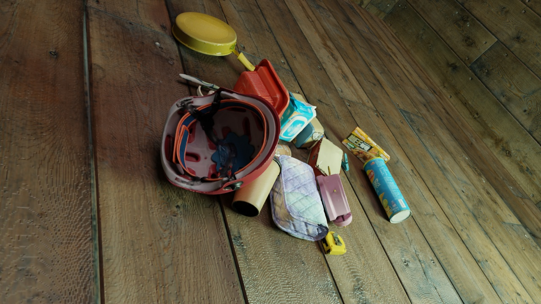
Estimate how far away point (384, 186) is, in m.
1.188
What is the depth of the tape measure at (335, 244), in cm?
92.4
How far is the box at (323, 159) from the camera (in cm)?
110.7
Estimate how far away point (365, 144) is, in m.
1.308
